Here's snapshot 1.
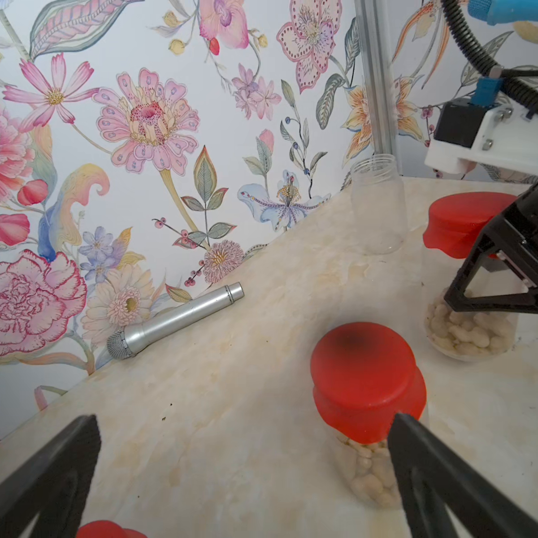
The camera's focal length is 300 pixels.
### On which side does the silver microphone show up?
left

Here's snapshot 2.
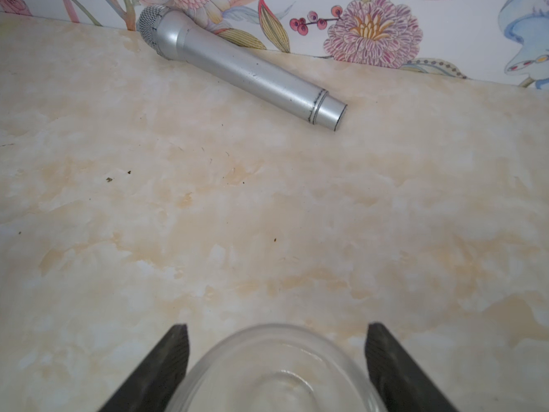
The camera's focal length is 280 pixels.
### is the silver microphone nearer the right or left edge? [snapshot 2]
left

